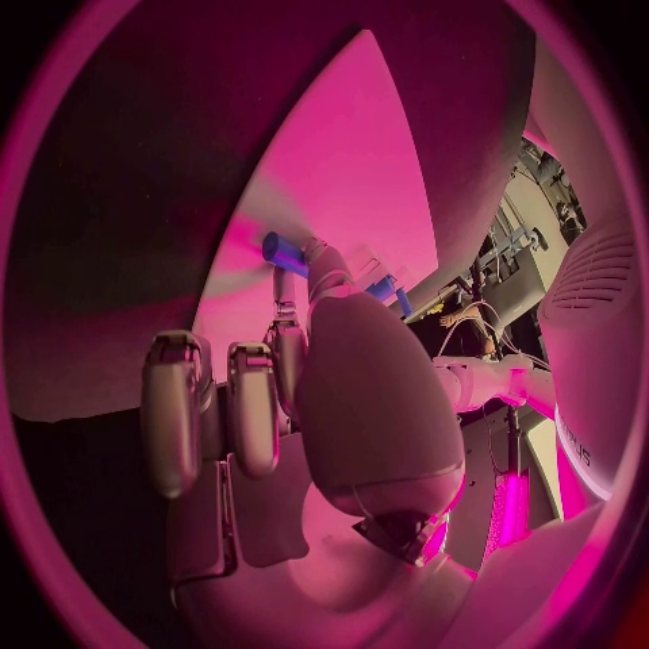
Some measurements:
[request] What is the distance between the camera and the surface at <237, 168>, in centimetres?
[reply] 6.4
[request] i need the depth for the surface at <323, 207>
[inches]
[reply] 4.0
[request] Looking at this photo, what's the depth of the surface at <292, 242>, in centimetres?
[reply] 11.5
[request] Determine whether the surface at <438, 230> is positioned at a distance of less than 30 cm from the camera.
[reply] Yes
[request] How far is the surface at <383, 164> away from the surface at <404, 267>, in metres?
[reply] 0.171
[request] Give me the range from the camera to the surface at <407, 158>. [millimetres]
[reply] 89
